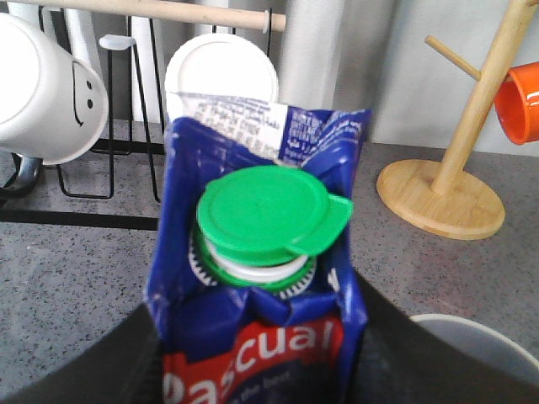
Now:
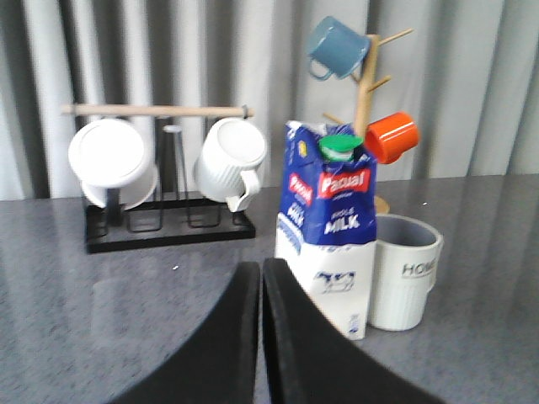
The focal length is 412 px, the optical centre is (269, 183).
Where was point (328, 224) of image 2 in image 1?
out of view
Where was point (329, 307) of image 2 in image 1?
out of view
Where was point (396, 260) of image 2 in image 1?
out of view
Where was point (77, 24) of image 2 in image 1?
out of view
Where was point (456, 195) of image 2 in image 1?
out of view
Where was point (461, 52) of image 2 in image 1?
out of view
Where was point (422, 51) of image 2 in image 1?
out of view
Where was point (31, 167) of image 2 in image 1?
hidden
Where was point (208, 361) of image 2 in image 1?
on the gripper
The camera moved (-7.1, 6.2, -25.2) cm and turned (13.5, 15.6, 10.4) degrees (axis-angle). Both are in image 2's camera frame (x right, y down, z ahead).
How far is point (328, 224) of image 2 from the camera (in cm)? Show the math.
Same point in image 1: out of view, so can't triangulate
Depth ≈ 33.3 cm
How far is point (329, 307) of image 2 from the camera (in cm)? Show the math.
Same point in image 1: out of view, so can't triangulate
Depth ≈ 37.2 cm
